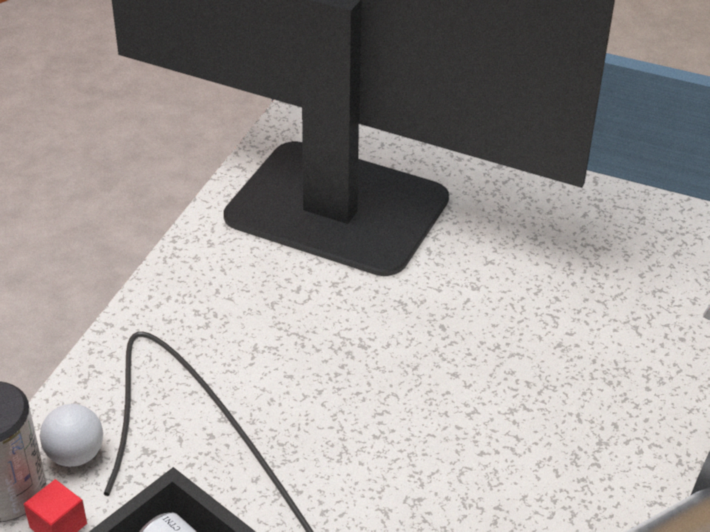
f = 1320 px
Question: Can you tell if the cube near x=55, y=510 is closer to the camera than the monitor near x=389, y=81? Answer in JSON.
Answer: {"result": true}

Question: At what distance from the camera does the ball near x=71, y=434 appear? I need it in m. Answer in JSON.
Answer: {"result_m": 1.17}

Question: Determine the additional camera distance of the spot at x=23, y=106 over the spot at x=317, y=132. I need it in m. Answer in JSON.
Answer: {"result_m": 1.73}

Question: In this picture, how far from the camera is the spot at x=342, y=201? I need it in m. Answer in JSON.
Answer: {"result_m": 1.44}

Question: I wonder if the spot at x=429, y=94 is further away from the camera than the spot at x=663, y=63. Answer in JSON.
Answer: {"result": false}

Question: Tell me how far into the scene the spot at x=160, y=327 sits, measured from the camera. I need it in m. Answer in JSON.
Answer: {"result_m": 1.35}

